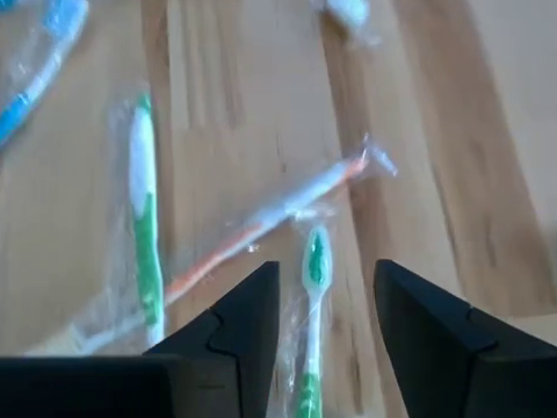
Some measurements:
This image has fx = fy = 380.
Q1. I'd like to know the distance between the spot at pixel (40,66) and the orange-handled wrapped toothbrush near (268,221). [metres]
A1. 0.163

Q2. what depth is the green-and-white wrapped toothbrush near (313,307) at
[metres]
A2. 0.172

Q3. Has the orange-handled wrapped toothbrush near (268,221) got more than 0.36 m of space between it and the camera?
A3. Nope

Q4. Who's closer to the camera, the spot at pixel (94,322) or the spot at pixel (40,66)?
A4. spot at pixel (94,322)

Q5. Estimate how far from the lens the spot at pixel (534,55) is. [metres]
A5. 0.196

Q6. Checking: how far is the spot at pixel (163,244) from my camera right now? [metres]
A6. 0.185

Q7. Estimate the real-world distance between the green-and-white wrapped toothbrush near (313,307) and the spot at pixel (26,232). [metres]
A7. 0.148

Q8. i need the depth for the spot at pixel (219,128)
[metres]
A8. 0.200

